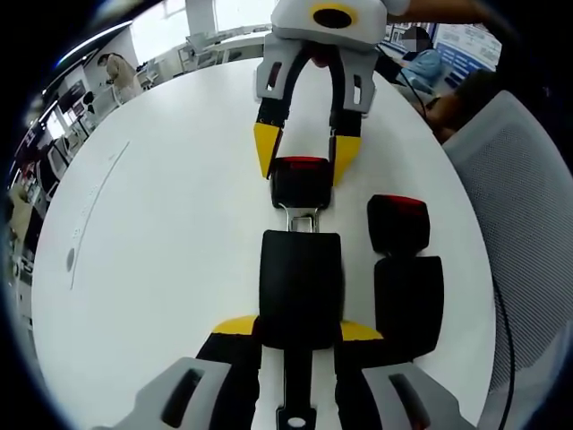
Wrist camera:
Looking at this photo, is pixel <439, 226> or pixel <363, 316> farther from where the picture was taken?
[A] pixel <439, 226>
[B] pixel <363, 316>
A
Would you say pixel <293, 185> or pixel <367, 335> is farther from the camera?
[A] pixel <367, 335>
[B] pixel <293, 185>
B
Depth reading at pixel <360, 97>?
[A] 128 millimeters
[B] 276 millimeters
A
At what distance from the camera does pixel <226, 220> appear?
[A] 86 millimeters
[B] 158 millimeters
B
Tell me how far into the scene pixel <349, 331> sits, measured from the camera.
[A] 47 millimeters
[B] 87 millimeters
B
